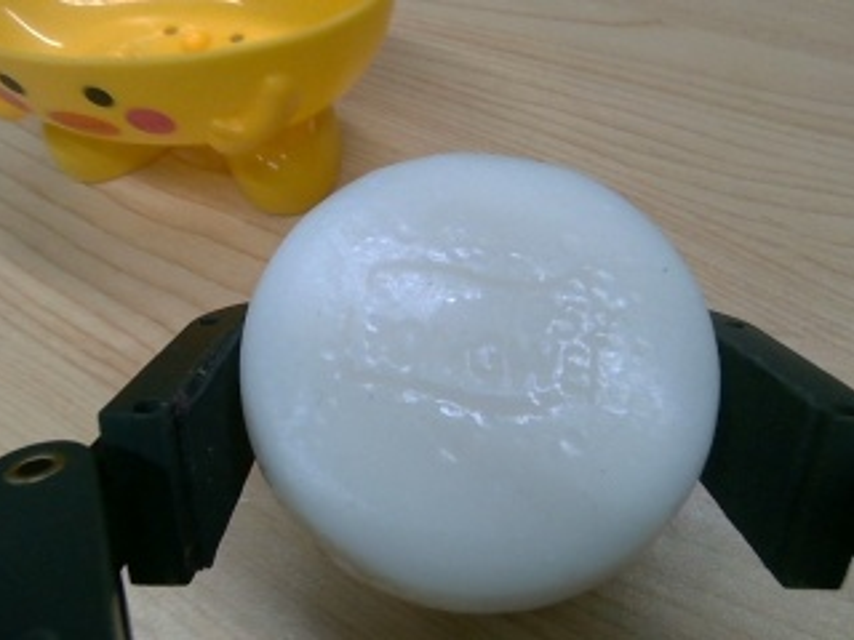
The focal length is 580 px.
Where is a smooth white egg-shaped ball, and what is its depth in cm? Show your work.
Position in the image: (481, 361)
Endpoints: (313, 212), (645, 543)
Size in the image = √((645 - 313)² + (543 - 212)²) = 469 px
Physical size ≈ 6.0 cm
Depth = focal length · physical size / size in the image = 580 · 6.0 / 469 = 7.4 cm
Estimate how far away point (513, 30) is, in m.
0.188
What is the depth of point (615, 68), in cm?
17.8
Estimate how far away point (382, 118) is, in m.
0.174
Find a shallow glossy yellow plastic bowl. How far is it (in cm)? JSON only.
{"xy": [148, 76], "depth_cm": 11.0}
